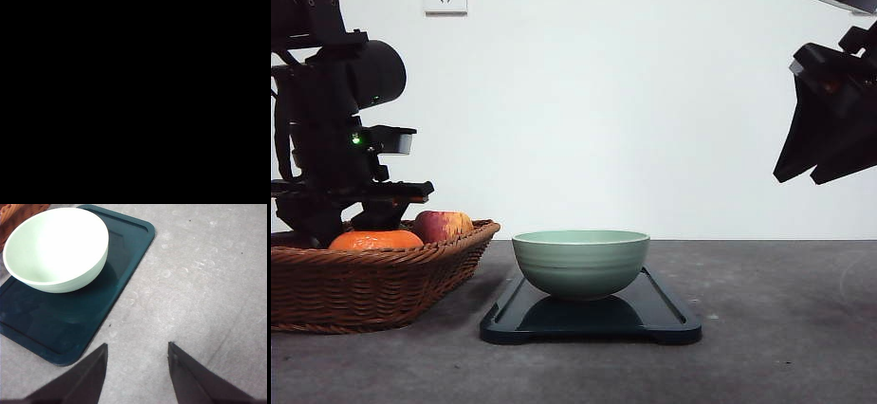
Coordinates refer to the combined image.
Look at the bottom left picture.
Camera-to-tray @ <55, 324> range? Depth: 10.0 in.
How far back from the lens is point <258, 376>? Close to 8.7 in.
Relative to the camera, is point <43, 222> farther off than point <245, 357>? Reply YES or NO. YES
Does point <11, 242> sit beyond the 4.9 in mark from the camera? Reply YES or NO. YES
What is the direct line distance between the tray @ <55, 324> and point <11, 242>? Estimated: 4.8 in.
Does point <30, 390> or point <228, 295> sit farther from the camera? It's point <228, 295>.
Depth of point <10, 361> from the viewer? 9.3 in or so.
